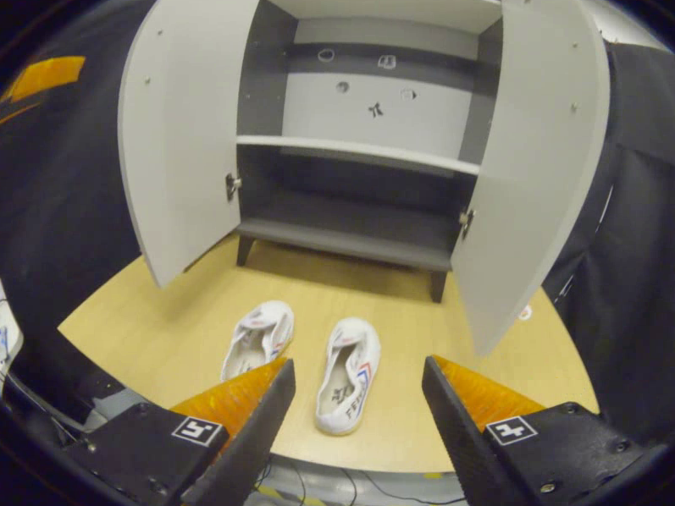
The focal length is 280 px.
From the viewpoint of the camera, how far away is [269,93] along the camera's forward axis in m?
0.549

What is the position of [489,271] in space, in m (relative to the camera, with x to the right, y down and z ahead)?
(0.204, 0.027, 0.323)

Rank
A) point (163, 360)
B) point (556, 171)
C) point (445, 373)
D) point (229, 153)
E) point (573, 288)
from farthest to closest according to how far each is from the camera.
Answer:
1. point (573, 288)
2. point (229, 153)
3. point (163, 360)
4. point (556, 171)
5. point (445, 373)

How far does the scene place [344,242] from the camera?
55.6cm

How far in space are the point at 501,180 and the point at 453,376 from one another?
322 millimetres

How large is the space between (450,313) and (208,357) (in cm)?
49.9

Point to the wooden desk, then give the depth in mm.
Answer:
(414, 415), 330 mm

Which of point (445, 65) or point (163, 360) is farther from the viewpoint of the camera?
point (445, 65)

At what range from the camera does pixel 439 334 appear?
492 millimetres

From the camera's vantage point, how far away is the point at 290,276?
634 millimetres

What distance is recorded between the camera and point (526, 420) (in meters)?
0.058

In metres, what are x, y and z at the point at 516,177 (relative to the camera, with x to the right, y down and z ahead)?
(0.219, -0.109, 0.271)

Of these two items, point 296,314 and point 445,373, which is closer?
point 445,373

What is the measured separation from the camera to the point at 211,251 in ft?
2.290

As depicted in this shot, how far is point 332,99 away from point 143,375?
0.830 m

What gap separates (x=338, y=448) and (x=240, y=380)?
29.1 cm

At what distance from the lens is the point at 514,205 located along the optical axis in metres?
0.273

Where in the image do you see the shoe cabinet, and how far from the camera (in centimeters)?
(369, 107), 61.6 centimeters

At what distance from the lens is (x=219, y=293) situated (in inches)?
21.90
